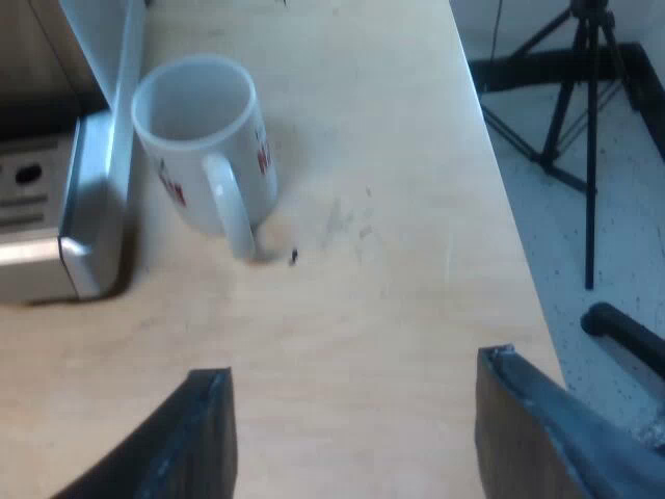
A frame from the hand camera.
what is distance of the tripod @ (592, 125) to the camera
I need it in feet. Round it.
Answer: 4 feet
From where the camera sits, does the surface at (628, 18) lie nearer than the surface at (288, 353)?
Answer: No
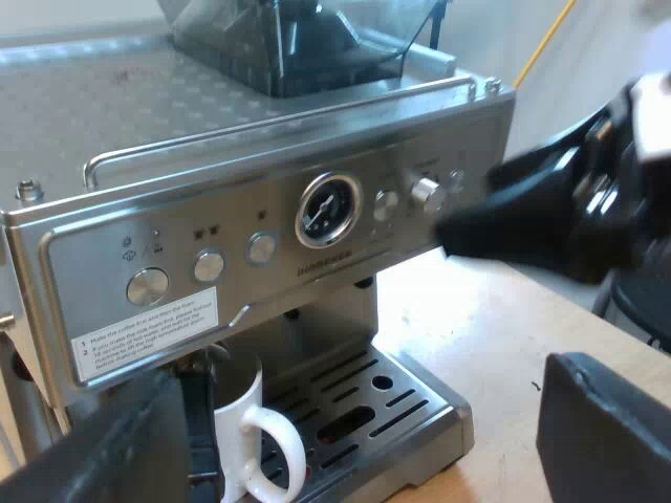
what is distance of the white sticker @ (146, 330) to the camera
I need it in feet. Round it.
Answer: 1 foot
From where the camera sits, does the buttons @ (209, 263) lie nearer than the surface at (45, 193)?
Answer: No
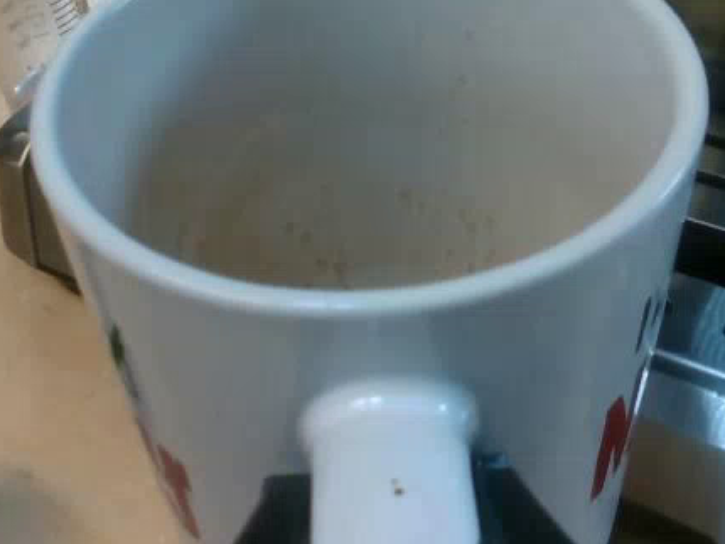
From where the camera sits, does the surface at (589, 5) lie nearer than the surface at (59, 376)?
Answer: Yes
